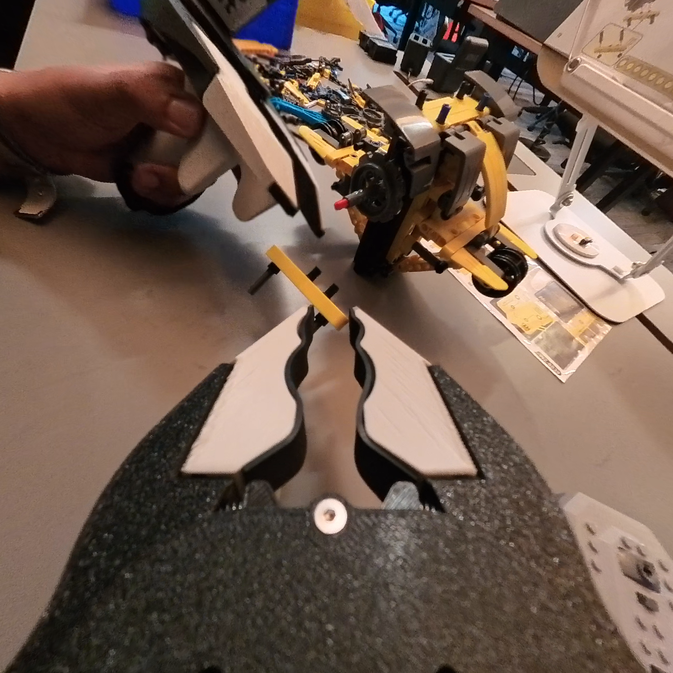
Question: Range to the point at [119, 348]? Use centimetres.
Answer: 16.9 centimetres.

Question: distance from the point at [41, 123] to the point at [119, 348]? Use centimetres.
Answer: 14.1 centimetres.

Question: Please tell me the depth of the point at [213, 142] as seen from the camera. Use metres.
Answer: 0.146 metres.

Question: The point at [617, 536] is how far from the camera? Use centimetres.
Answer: 14.5 centimetres.

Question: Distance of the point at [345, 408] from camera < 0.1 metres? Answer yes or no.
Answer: No.

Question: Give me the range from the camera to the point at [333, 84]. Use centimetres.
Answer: 48.0 centimetres.

